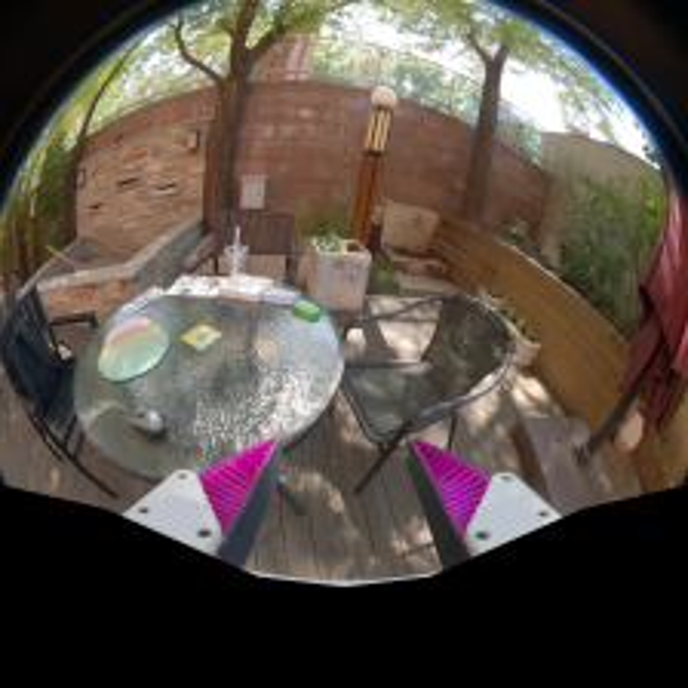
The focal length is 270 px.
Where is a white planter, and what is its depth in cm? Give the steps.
Location: (339, 281)
Opposite edges: (308, 273), (367, 273)
Apparent size = 367 - 308 = 59 px
Physical size ≈ 47.0 cm
Depth = focal length × physical size / apparent size = 270 × 47.0 / 59 = 215.1 cm
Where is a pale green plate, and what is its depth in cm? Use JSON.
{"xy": [133, 354], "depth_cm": 52.3}
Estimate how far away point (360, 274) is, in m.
2.130
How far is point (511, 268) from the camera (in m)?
2.274
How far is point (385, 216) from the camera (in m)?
3.417
